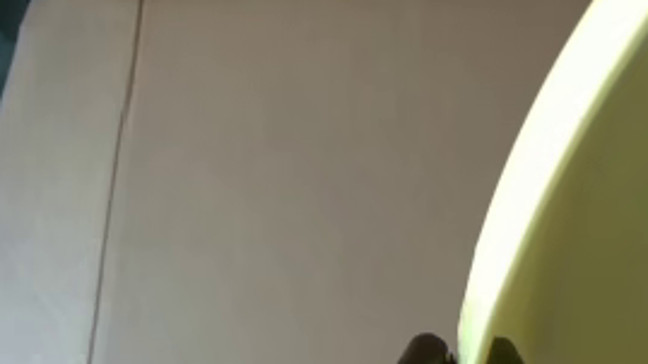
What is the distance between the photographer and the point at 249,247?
2.661ft

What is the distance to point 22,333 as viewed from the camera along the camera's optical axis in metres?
0.835

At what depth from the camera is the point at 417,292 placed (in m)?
0.764

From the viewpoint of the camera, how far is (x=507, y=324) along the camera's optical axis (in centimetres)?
8.9

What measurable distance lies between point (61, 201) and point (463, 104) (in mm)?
424

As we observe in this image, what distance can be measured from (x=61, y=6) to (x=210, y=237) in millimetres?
329

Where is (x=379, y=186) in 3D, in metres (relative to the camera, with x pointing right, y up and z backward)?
(0.058, -0.004, -0.797)

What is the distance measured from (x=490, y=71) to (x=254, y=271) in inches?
12.30

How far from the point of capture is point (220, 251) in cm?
81.6

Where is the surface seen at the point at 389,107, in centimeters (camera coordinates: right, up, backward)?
(6.9, 7.8, -81.6)

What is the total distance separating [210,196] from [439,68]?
0.268m

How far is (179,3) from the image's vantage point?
897 mm

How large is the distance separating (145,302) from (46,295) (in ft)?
0.328

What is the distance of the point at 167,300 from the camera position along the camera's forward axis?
32.05 inches

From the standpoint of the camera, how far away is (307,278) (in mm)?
790

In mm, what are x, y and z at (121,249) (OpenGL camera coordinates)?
(-196, -64, -838)

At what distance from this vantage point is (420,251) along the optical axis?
773 millimetres

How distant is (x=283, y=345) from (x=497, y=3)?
413 millimetres

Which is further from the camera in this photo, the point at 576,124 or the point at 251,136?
the point at 251,136

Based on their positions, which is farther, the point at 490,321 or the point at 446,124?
the point at 446,124

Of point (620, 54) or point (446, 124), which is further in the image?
point (446, 124)
